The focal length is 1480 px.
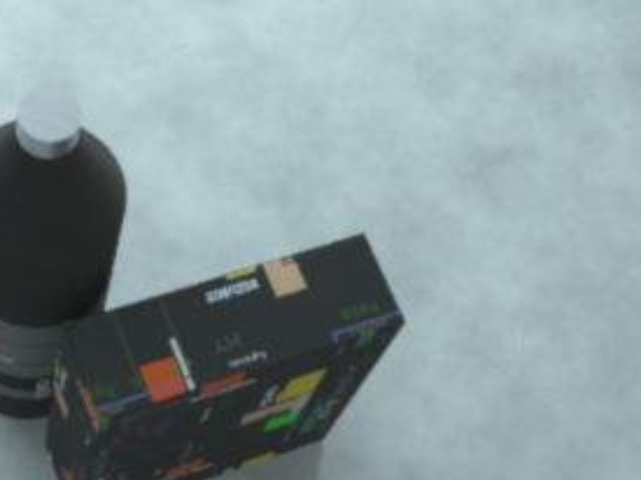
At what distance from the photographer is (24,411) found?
92.1 cm

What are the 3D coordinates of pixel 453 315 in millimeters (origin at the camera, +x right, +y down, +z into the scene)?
(91, 53, 1036)

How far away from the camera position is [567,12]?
3.846 ft

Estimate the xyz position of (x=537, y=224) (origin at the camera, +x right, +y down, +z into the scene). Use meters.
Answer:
(0.155, -0.010, 1.082)

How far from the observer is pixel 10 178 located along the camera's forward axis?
70.5 cm

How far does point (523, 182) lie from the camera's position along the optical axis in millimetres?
1096

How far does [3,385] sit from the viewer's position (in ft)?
2.902

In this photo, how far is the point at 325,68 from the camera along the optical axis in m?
1.102

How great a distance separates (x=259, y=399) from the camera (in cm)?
81.9

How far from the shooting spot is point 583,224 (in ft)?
3.579

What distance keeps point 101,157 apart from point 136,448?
0.568 ft

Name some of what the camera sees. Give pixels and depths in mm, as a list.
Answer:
- box (215,373): 758 mm
- bottle (31,248): 724 mm
